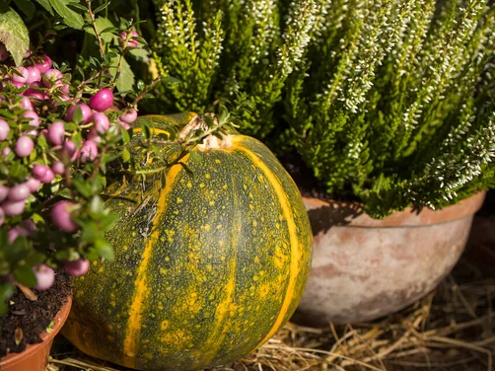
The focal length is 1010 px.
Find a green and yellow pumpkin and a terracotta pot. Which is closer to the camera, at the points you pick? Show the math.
Green and yellow pumpkin: at (197, 262), depth ≈ 81.6 cm
Terracotta pot: at (378, 258), depth ≈ 101.4 cm
Depths: 81.6 < 101.4
Closer: green and yellow pumpkin
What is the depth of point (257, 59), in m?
0.988
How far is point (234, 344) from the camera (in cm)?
86.2
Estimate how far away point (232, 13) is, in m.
0.980
